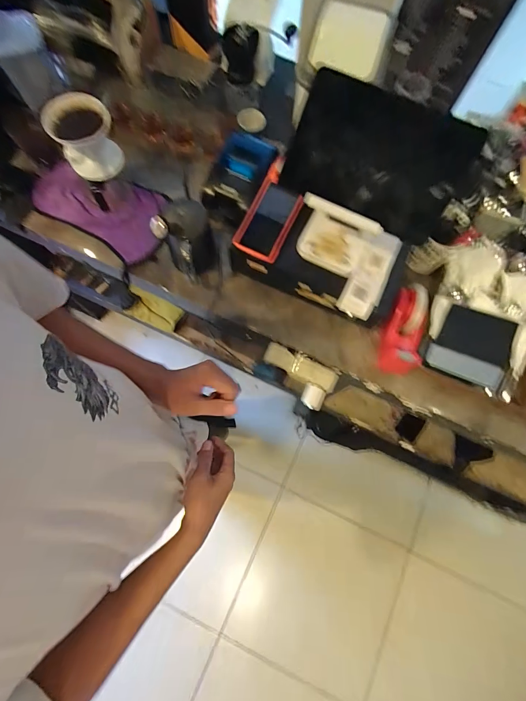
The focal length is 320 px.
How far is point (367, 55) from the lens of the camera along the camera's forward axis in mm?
579

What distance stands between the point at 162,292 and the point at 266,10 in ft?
2.41

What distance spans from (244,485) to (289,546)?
700mm

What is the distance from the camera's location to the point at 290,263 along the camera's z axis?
633 millimetres

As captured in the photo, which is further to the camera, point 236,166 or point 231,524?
point 231,524

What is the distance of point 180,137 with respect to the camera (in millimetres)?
776

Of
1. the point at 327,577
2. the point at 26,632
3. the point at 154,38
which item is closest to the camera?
the point at 26,632

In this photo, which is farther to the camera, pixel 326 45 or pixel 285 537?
pixel 285 537

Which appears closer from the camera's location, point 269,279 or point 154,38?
point 269,279

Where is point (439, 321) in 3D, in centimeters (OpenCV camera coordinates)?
(37.4, -6.2, 68.4)

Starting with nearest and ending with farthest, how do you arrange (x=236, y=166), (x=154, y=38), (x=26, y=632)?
(x=26, y=632) → (x=236, y=166) → (x=154, y=38)

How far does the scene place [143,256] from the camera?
72.7cm

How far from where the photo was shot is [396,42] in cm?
71.0

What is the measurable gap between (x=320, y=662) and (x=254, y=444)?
1.06m

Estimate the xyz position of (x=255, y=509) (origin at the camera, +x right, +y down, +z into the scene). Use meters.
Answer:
(-0.031, 0.681, 1.380)

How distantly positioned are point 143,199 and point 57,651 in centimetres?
80.0

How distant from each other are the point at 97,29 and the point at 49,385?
3.068ft

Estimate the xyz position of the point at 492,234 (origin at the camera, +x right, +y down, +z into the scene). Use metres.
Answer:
(0.509, -0.258, 0.715)

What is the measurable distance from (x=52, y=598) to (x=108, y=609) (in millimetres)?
200

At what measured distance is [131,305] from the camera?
3.740 feet

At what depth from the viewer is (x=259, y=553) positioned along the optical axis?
6.045 ft

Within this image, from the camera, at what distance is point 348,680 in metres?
1.41

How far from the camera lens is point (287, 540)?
183.6 cm
